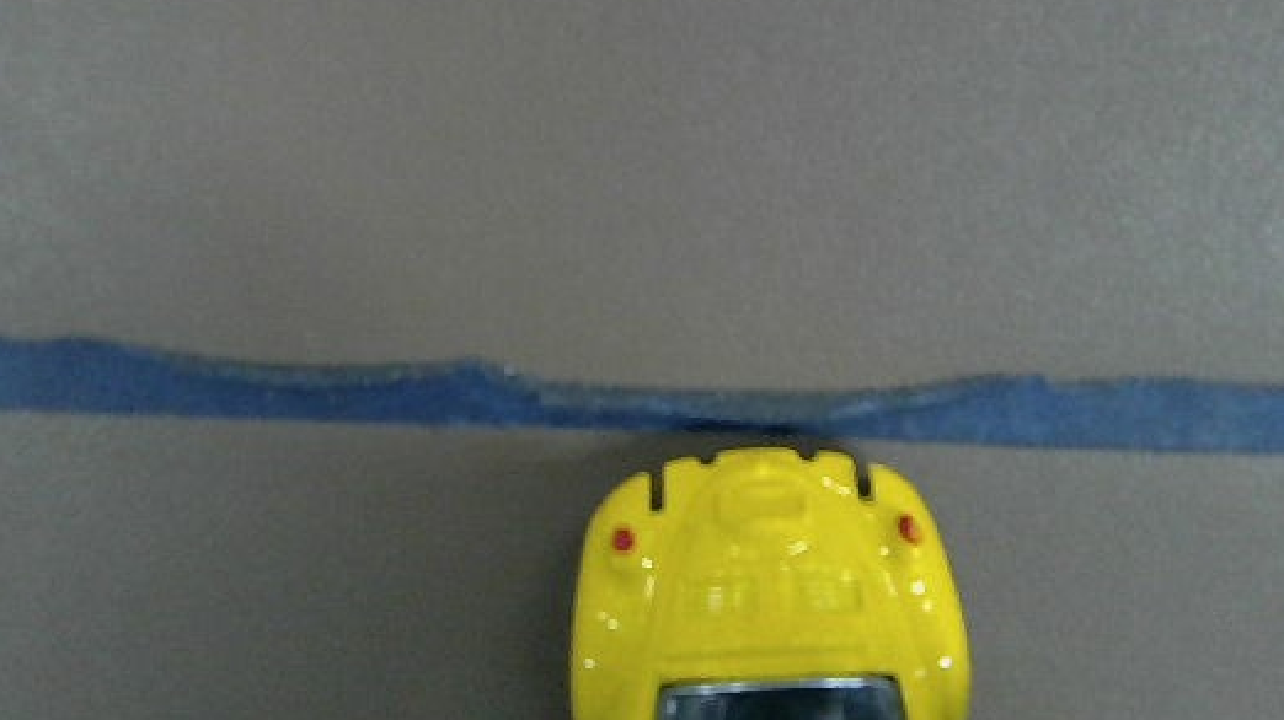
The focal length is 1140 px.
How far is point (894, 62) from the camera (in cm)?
13.9
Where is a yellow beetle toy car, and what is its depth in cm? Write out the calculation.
Location: (768, 649)
Edges: (574, 627), (963, 627)
Apparent size = 963 − 574 = 389 px
Physical size ≈ 4.3 cm
Depth = focal length × physical size / apparent size = 1140 × 4.3 / 389 = 12.6 cm
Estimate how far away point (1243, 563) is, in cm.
15.3
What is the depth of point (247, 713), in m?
0.155
